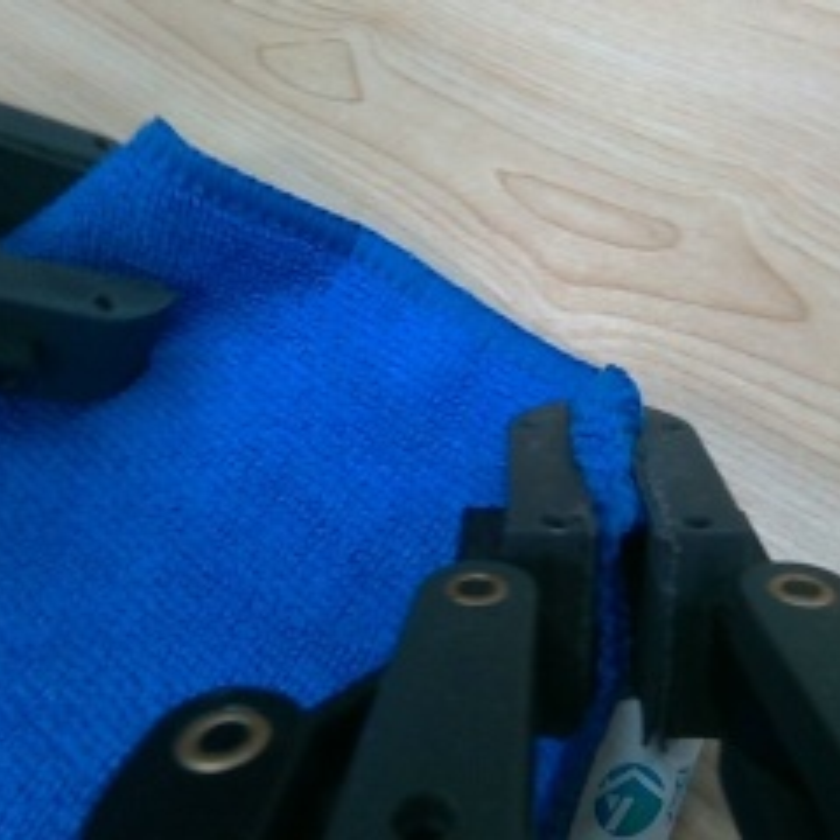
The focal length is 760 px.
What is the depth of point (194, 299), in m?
0.115
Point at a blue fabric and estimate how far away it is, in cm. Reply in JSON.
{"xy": [71, 565], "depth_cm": 10.0}
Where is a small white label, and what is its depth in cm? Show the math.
Pixel: (638, 782)
Endpoints: (591, 765), (684, 796)
Span in the image = √((684 - 591)² + (796 - 765)²) = 98 px
Actual span ≈ 1.0 cm
Depth = focal length · actual span / span in the image = 760 · 1.0 / 98 = 7.8 cm
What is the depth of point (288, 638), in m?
0.094
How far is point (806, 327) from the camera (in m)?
0.122
